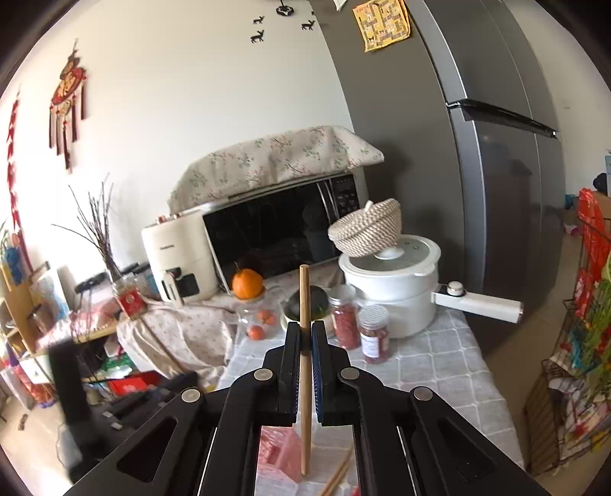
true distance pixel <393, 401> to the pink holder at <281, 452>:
250 mm
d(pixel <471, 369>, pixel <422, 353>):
117 mm
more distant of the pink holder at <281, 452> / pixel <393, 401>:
the pink holder at <281, 452>
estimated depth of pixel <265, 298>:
615 mm
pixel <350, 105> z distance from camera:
788 mm
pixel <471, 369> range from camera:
344 mm
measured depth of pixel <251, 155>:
539 mm
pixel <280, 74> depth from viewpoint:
727 mm
